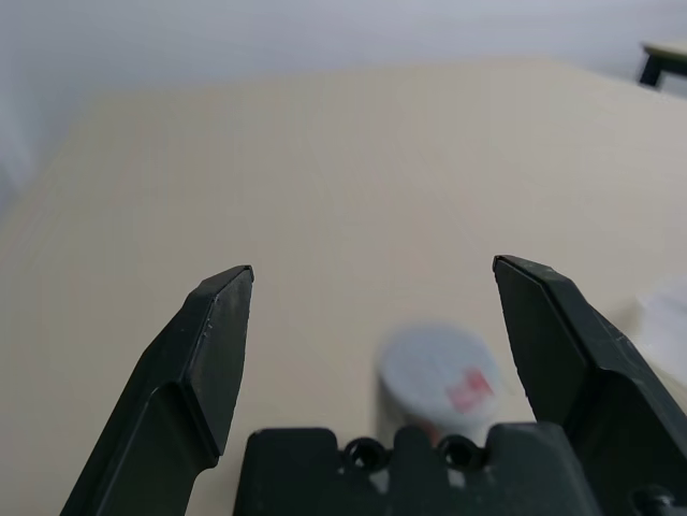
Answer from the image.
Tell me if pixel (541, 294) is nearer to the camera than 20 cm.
Yes
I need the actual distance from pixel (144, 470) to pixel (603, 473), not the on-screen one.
About 8.0 cm
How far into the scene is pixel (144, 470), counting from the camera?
About 7.0 cm
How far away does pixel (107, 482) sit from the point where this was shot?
About 6.1 cm
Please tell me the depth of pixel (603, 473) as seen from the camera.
About 7.5 cm
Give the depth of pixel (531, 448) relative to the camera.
About 6.0 cm
